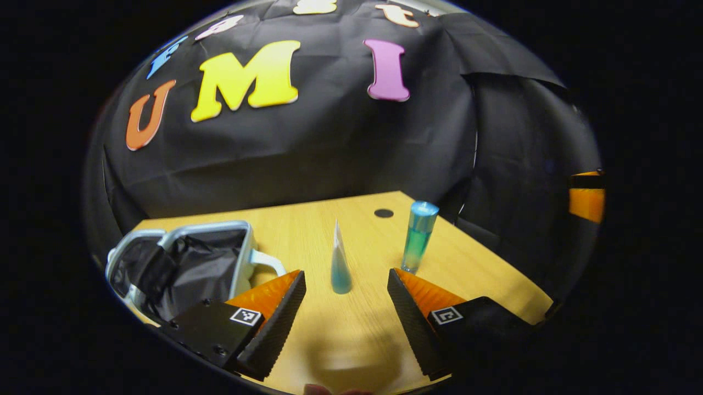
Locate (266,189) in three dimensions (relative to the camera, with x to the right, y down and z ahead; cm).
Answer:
(-24.4, -3.2, 46.1)

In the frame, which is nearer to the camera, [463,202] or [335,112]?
[335,112]

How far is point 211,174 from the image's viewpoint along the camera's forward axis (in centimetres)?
38.7

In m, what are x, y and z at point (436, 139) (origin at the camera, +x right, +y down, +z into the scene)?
(0.302, -0.241, 0.526)

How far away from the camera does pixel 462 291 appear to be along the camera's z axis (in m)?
0.196

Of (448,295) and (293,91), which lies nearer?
(448,295)

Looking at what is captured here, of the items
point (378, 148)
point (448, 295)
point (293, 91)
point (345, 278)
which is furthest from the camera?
point (378, 148)

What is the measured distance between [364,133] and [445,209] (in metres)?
0.452

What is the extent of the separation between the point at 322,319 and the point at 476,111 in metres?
0.792

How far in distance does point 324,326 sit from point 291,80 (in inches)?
23.81

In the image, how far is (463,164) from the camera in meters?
0.545

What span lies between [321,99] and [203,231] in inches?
18.45

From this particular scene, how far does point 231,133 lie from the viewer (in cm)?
36.2

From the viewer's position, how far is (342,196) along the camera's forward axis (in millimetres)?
536

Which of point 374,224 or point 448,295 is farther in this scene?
point 374,224

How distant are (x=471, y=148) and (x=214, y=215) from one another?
94.2 centimetres

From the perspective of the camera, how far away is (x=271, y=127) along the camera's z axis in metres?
0.393

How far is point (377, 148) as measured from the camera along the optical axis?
1.635 ft

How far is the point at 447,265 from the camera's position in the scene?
0.256m

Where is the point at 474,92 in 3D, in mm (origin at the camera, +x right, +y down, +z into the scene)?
(470, -464, 409)

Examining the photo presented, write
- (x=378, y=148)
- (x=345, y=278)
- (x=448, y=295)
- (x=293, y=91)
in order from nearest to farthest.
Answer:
(x=448, y=295)
(x=345, y=278)
(x=293, y=91)
(x=378, y=148)

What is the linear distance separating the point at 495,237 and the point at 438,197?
0.969 feet

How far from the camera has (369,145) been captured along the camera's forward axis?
487mm
